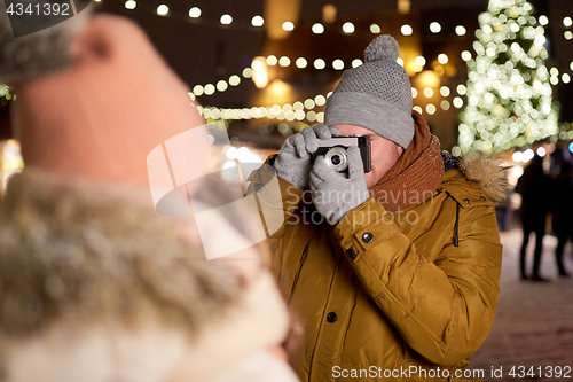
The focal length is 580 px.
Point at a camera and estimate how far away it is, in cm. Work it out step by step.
Position in the image: (339, 151)
Edges: (313, 153), (369, 150)
Span in the image = sqrt((369 - 313)^2 + (153 - 150)^2) = 56 px
True span ≈ 12.5 cm
Depth = focal length * true span / span in the image = 580 * 12.5 / 56 = 129.5 cm
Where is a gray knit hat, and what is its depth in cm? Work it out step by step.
Position in the image: (375, 94)
Edges: (374, 131), (378, 36)
Span in the image = sqrt((378 - 374)^2 + (131 - 36)^2) = 95 px
True span ≈ 25.0 cm
Depth = focal length * true span / span in the image = 580 * 25.0 / 95 = 152.6 cm
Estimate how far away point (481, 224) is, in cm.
138.3
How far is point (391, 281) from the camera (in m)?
1.21
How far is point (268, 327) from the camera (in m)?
0.92
